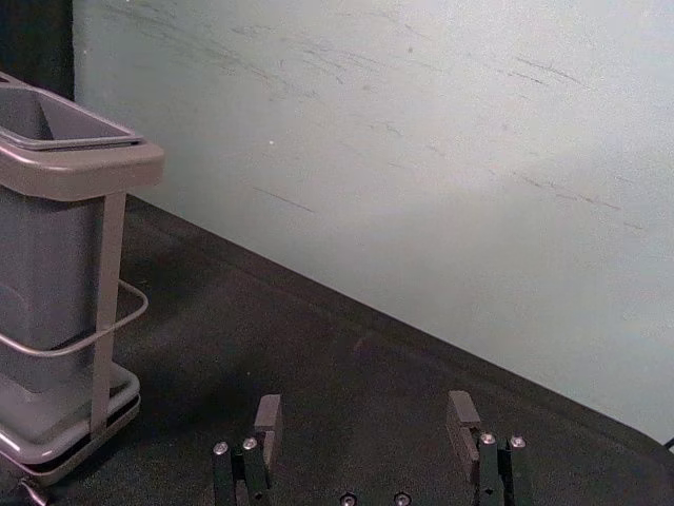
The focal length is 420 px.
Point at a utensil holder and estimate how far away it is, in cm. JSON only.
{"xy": [105, 172], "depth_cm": 14.5}
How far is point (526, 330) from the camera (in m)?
0.71
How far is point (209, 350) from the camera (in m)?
0.30
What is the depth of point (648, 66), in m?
0.54
